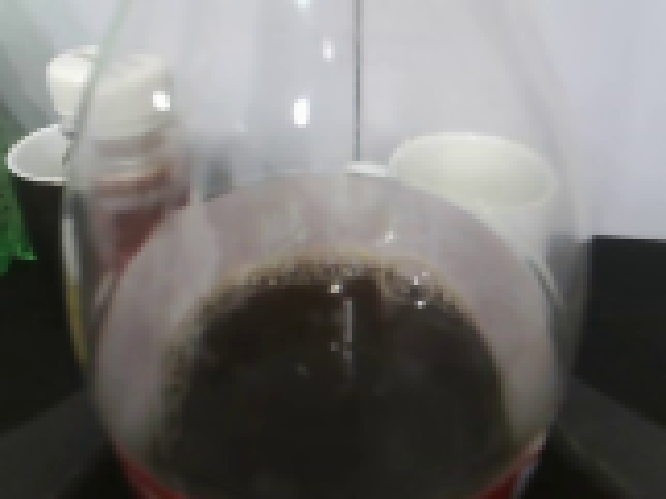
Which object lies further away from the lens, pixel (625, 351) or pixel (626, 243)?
pixel (626, 243)
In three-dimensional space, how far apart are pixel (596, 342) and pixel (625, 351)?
1.6 centimeters
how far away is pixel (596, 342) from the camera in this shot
30.2 centimeters
